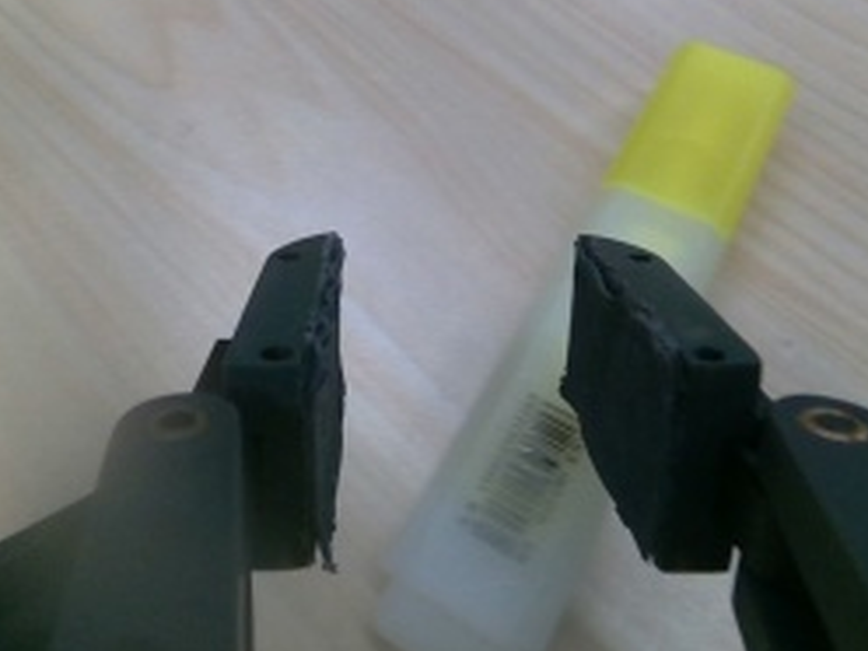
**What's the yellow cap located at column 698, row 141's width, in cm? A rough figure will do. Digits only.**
2

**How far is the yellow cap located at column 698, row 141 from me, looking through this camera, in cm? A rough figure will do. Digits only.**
14

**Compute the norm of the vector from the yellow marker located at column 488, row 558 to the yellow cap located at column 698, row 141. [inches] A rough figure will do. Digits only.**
3

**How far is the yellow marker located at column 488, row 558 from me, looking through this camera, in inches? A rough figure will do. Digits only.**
5

